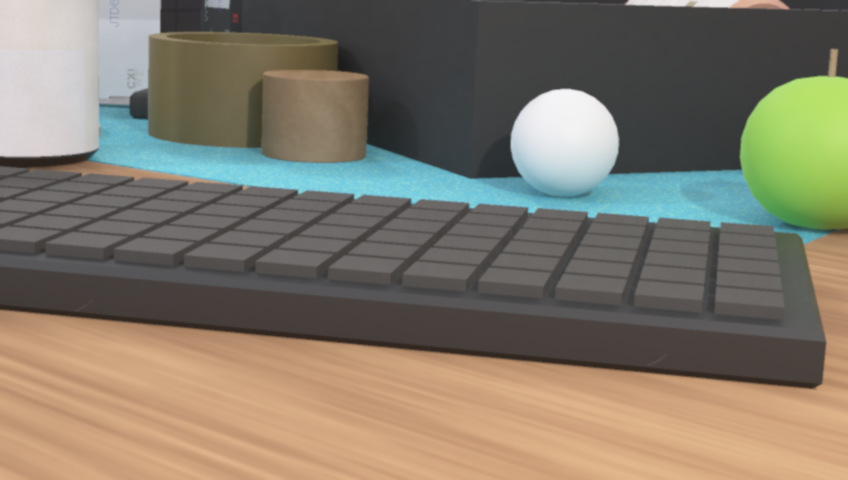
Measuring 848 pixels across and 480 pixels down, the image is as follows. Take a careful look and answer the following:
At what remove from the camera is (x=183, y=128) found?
2.281ft

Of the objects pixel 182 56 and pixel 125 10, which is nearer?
pixel 182 56

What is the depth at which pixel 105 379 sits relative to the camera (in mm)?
324

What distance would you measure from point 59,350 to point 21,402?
4.0cm

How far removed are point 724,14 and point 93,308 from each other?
388 millimetres

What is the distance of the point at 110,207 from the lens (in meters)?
0.438

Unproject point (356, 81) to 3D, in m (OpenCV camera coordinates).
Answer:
(-0.030, -0.071, 0.656)

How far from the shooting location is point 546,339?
1.145ft

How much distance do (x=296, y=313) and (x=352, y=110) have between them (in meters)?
0.306

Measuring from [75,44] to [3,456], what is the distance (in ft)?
1.183

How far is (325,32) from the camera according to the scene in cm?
76.5

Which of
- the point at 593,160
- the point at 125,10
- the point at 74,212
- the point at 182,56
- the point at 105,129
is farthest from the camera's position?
the point at 125,10

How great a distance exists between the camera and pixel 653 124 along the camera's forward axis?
66.3 centimetres

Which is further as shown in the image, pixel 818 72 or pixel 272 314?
pixel 818 72

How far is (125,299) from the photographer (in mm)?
370

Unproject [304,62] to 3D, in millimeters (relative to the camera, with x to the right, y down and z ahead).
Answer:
(-57, -84, 697)

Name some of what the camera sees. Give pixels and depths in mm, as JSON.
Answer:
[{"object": "cylinder", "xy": [314, 116], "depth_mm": 649}, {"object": "ball", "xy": [564, 143], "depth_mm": 567}]

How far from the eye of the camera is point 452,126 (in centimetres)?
64.0
